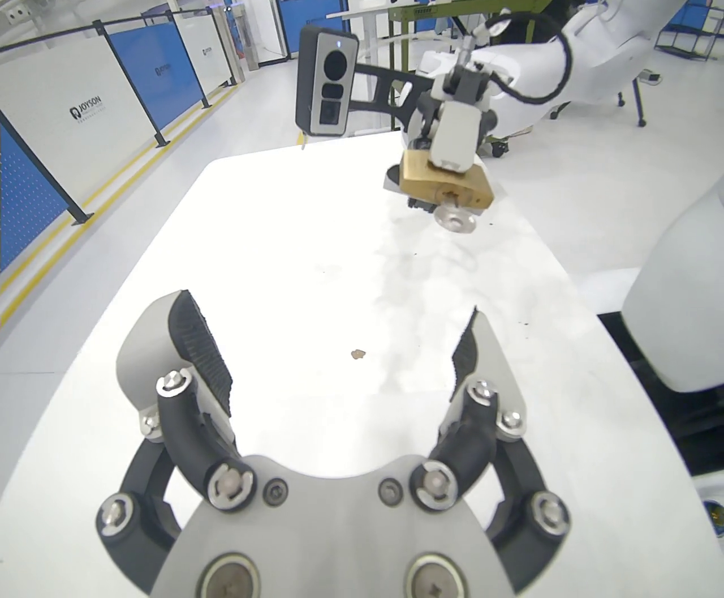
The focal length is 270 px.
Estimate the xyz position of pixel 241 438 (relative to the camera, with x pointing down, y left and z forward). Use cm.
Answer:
(11.8, 8.7, 23.1)

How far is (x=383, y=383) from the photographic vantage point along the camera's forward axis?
0.25 metres

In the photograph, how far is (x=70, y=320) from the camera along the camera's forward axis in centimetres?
127.7

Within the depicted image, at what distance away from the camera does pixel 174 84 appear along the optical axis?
114.63 inches

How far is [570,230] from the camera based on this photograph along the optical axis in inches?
50.07

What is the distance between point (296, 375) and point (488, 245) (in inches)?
11.29

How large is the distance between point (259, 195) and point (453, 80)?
0.42 m

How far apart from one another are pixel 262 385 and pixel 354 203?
323 mm

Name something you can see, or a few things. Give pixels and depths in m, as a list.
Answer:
- padlock (444, 179): 0.126 m

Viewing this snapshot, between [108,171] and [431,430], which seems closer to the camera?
[431,430]

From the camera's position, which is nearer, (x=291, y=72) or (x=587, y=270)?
(x=587, y=270)

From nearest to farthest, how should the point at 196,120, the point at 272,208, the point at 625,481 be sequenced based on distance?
the point at 625,481 < the point at 272,208 < the point at 196,120

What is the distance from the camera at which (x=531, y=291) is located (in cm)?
28.9

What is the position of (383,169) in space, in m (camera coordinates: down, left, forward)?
(-0.252, -0.078, 0.507)

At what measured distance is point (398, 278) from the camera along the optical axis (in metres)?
0.33

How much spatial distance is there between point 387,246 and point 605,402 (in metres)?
0.27

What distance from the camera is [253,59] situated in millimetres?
4304

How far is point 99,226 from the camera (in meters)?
1.84
